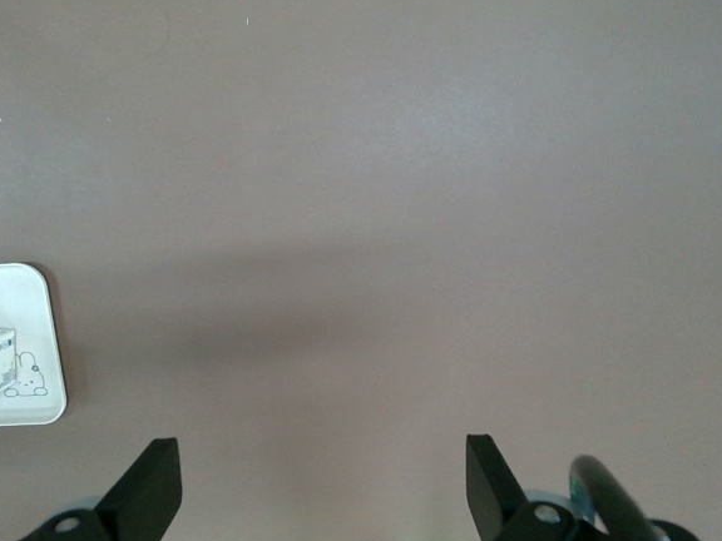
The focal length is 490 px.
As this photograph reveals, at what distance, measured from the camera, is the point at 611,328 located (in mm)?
611

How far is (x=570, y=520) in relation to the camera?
0.102 meters

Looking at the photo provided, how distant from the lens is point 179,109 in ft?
1.876

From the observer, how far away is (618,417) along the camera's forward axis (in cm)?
63.3

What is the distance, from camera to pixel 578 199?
1.910 feet

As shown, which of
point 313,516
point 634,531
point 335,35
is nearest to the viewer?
point 634,531

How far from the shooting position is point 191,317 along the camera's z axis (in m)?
0.619

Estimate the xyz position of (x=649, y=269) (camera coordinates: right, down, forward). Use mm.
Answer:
(355, -1, 596)

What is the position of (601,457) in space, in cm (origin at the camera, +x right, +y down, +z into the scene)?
(31.8, 24.9, 64.4)

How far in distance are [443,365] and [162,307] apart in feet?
1.205

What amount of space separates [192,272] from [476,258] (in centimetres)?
35.5

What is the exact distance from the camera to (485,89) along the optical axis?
1.840 ft

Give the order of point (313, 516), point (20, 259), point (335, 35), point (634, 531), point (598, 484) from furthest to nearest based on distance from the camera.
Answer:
point (313, 516) > point (20, 259) > point (335, 35) > point (598, 484) > point (634, 531)

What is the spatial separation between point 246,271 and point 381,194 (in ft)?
0.634

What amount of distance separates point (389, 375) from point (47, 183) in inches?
19.35

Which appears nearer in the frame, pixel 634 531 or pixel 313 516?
pixel 634 531

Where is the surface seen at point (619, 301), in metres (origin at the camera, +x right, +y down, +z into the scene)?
(0.322, 0.038, 0.604)

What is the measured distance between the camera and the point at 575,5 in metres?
0.542

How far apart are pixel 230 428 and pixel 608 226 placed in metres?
0.548

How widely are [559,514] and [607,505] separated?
0.078 feet

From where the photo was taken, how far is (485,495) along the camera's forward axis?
4.95 inches

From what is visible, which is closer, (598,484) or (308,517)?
(598,484)

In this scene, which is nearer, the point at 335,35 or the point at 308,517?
the point at 335,35
